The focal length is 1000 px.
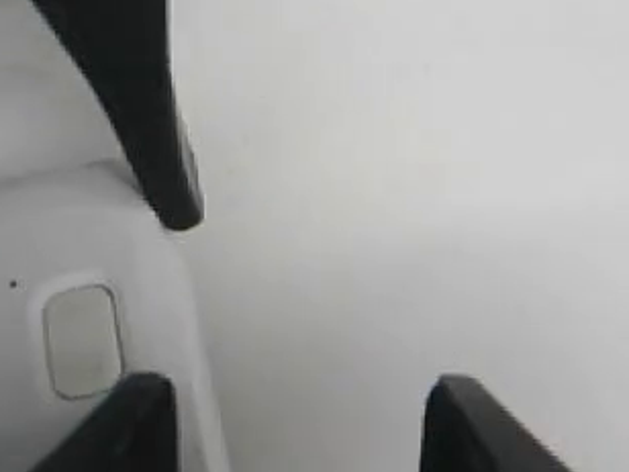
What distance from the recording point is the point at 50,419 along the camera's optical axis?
0.15 metres

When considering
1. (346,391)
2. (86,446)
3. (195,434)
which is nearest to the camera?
(86,446)

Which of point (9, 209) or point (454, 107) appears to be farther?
point (454, 107)

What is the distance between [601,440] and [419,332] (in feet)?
0.12

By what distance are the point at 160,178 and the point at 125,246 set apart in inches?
0.49

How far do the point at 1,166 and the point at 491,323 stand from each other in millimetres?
97

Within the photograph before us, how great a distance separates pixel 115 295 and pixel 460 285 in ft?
0.20

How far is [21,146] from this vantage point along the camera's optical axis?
0.19 m

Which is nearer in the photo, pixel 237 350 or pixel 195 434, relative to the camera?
pixel 195 434

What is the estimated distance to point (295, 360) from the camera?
17.9 cm

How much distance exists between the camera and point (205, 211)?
189 millimetres

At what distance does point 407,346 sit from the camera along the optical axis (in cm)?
17.9

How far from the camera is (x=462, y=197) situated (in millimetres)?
187

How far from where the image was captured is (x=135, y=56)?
13.3 centimetres

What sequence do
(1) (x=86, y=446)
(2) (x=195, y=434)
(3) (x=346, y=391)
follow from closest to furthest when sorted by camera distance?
(1) (x=86, y=446) → (2) (x=195, y=434) → (3) (x=346, y=391)

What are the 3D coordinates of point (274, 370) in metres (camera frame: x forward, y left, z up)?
(0.178, 0.007, -0.024)

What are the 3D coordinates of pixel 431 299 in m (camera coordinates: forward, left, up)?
(0.181, -0.021, -0.011)

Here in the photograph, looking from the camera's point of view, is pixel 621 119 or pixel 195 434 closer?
pixel 195 434

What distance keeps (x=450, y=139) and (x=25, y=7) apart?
0.300ft

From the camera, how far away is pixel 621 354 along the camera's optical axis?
176 millimetres

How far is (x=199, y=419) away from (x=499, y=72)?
0.296 feet

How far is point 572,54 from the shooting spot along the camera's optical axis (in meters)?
0.20

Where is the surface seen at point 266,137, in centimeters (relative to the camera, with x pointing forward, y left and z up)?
(19.3, 0.9, 1.9)
